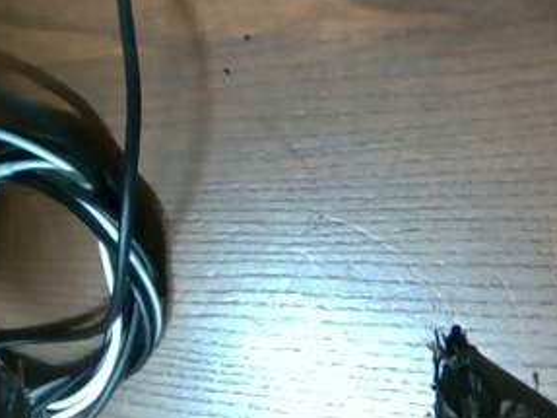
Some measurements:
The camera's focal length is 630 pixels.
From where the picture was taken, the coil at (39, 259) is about 9.9 inches away.
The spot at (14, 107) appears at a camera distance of 9.4 inches.
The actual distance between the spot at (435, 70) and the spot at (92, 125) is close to 4.9 inches.
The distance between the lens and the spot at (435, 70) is 7.9 inches.
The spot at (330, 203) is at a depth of 8.5 inches.
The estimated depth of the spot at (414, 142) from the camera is 8.1 inches.
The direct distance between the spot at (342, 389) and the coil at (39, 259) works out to 5.1 inches.
